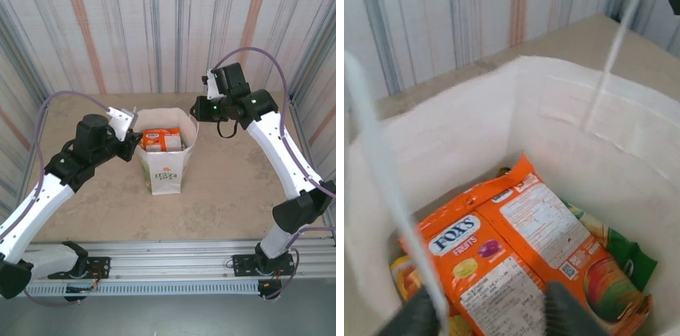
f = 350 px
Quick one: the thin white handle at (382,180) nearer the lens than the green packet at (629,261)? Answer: yep
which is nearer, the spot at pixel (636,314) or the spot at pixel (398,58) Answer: the spot at pixel (636,314)
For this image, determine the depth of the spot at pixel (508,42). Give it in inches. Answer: 27.7 inches
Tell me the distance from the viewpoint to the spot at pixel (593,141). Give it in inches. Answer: 10.7 inches
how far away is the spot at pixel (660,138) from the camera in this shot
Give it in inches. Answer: 9.4 inches
